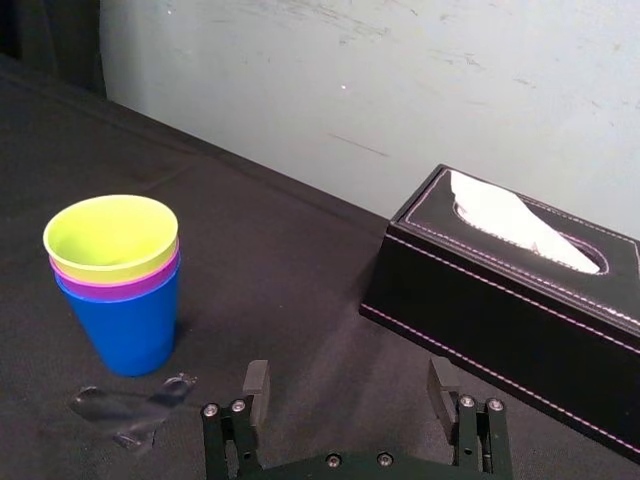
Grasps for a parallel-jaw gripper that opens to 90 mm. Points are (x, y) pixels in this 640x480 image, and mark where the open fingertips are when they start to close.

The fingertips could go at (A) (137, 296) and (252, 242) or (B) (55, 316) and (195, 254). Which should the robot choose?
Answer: B

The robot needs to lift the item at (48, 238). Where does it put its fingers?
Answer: [[32, 284], [197, 252]]

